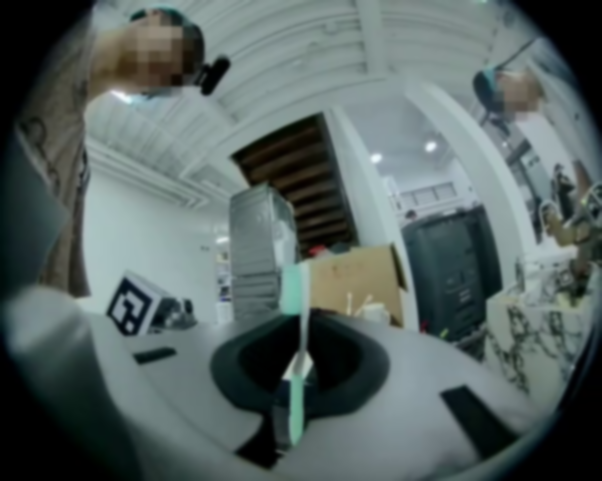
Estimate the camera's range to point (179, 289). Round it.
6 ft
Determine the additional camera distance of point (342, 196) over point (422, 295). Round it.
4 ft
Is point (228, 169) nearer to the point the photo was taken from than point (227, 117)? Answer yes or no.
no
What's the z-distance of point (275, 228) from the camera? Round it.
4 ft
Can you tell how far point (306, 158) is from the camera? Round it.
5 ft
